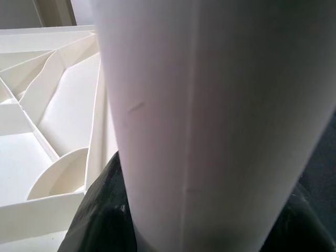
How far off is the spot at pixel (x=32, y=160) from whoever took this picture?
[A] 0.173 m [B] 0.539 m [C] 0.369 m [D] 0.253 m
A
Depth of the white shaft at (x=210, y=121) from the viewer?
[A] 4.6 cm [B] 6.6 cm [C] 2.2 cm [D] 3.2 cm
A
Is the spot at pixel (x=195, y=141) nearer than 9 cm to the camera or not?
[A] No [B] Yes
B
